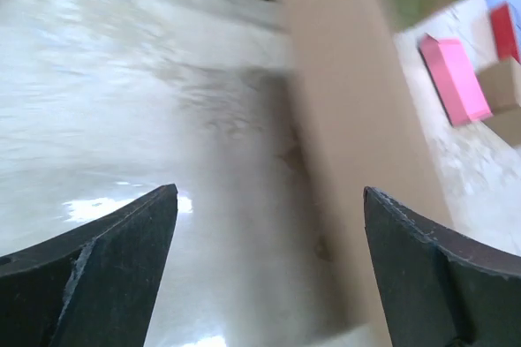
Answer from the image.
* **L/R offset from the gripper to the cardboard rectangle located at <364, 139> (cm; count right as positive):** 5.6
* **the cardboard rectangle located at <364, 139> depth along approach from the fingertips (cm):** 6.2
